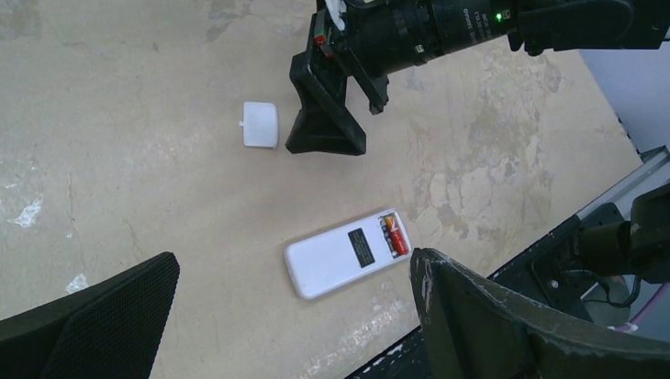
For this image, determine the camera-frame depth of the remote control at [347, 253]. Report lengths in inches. Close to 15.1 inches.
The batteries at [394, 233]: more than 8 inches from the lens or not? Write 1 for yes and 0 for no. 1
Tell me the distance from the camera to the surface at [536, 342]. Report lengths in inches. Maybe 2.9 inches.
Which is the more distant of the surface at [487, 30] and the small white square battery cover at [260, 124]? Looks like the small white square battery cover at [260, 124].
